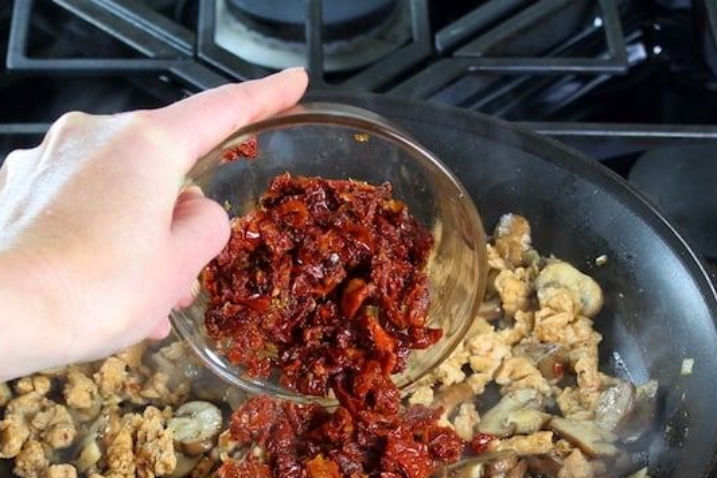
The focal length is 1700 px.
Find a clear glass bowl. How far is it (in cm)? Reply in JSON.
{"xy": [361, 162], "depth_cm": 57.2}
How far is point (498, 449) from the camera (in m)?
0.55
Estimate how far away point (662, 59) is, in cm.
72.1
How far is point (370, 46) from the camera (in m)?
0.71
